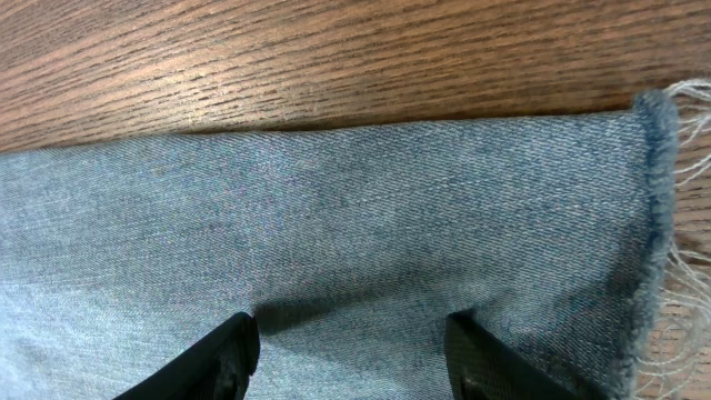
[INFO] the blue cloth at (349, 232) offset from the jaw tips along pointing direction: 0.9 cm
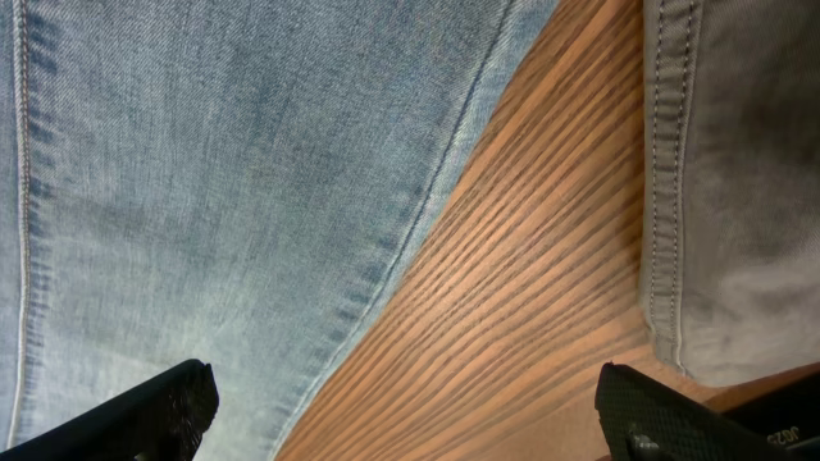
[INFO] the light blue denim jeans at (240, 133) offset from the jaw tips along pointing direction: 6.9 cm
